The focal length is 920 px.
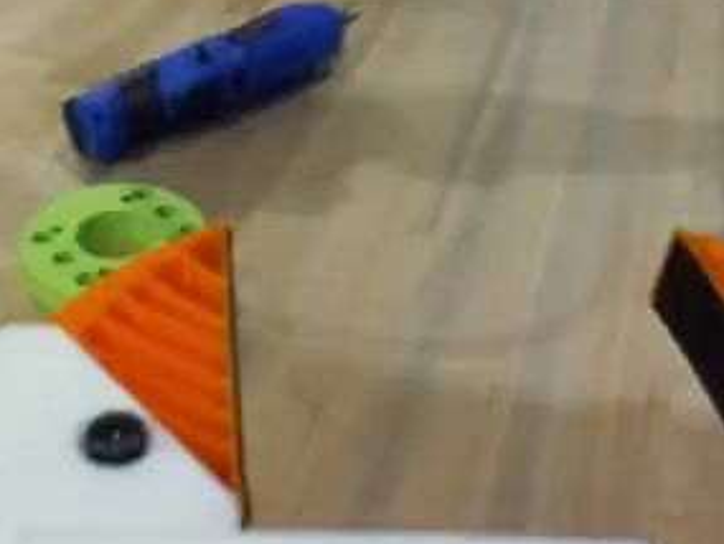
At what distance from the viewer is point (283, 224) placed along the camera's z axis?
0.476 m

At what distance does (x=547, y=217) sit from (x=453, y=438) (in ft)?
0.555

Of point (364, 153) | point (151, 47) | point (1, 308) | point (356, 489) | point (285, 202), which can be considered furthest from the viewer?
point (151, 47)

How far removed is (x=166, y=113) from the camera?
51.0 centimetres

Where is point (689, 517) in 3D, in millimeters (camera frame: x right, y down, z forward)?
(119, 90, 369)

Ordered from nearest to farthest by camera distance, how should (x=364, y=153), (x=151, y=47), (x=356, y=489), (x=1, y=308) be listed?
1. (x=356, y=489)
2. (x=1, y=308)
3. (x=364, y=153)
4. (x=151, y=47)

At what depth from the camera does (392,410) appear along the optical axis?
0.389m

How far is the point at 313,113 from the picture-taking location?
0.569 meters

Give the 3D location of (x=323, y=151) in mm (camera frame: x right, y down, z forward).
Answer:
(-23, -70, 536)

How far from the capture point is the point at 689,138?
58.7cm

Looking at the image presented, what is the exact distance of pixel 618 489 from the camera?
0.374 m

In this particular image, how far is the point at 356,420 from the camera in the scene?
38.2cm

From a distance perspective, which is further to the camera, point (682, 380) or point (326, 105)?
point (326, 105)

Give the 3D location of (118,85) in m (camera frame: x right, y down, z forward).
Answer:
(-0.135, -0.104, 0.497)

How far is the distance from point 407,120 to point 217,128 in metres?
0.117

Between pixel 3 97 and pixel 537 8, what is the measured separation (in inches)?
15.94

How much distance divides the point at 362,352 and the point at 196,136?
0.193 m

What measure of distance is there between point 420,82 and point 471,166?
10.0cm

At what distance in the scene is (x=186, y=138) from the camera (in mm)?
531

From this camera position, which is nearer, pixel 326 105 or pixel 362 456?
pixel 362 456

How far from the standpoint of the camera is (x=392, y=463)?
14.51 inches

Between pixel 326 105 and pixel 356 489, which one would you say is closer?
pixel 356 489

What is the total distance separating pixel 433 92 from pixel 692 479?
0.302 meters
